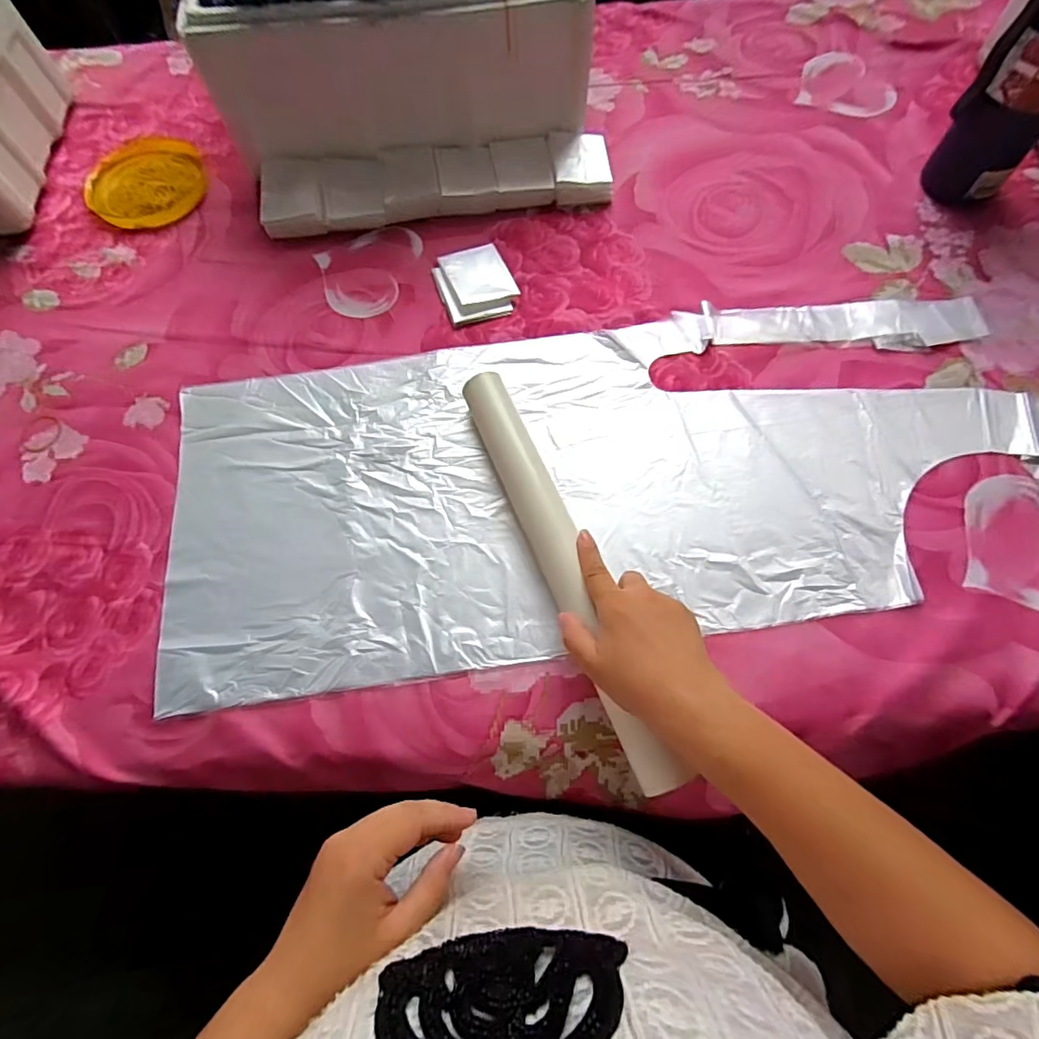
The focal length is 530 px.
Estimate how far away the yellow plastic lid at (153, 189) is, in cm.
63.9
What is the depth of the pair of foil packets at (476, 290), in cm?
54.9
